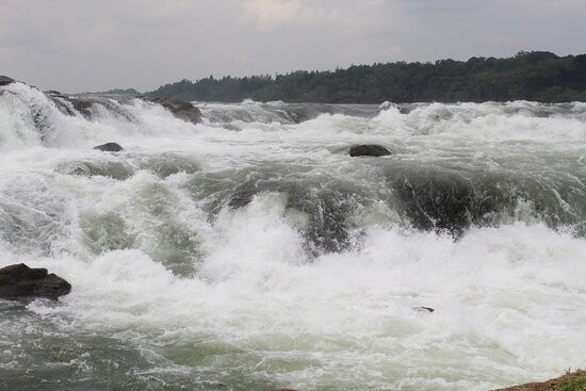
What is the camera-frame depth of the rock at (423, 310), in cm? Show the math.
Opposite edges: (413, 308), (434, 310)
Actual span across the view: about 27.0 cm
Apparent span = sqrt((434 - 413)^2 + (310 - 308)^2) = 21 px
Focal length: about 640 px
Depth = focal length * actual span / apparent span = 640 * 27.0 / 21 = 822.9 cm
